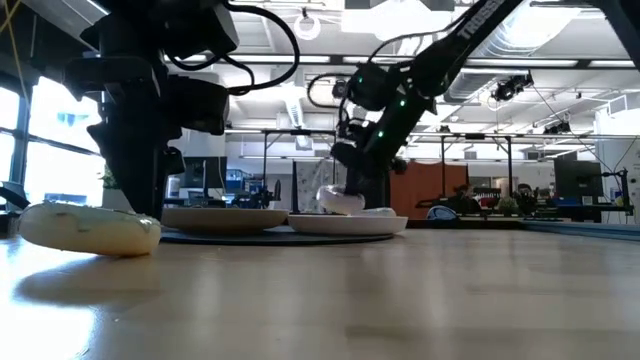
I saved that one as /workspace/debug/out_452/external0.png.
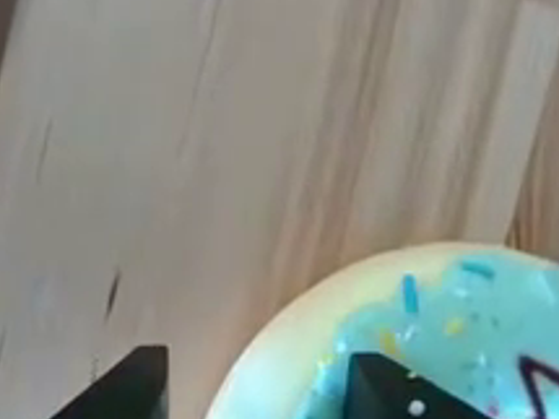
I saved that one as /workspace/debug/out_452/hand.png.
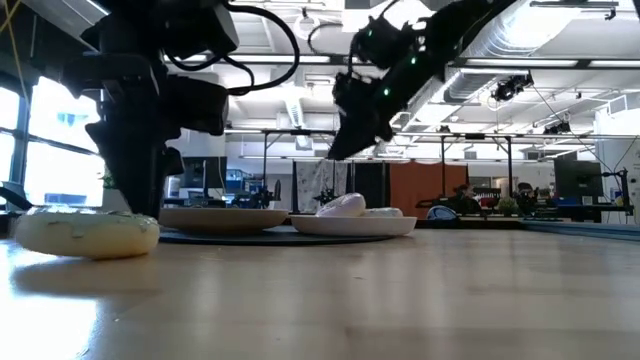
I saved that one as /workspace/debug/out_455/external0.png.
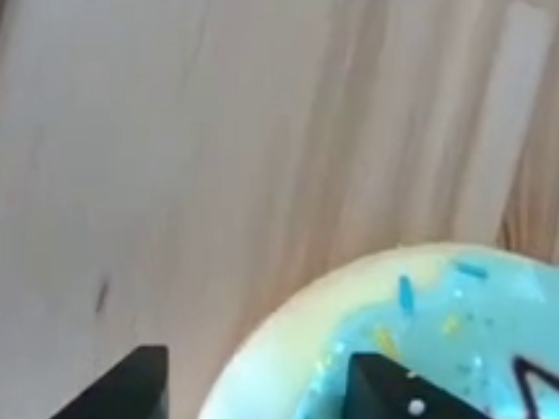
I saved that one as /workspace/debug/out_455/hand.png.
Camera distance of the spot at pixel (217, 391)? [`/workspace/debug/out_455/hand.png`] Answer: 118 mm
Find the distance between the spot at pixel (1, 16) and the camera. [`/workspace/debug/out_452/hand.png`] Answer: 114 mm
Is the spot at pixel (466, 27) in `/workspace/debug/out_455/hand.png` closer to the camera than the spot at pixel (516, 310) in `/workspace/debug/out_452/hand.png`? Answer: nope
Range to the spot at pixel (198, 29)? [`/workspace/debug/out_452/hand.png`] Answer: 125 mm
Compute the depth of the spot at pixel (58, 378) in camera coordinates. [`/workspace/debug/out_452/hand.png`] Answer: 122 mm
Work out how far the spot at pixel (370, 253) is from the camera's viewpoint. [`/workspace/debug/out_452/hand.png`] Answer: 138 mm
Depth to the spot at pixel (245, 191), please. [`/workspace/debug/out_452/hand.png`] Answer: 130 mm
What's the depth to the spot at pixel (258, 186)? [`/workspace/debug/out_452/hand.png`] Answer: 130 mm
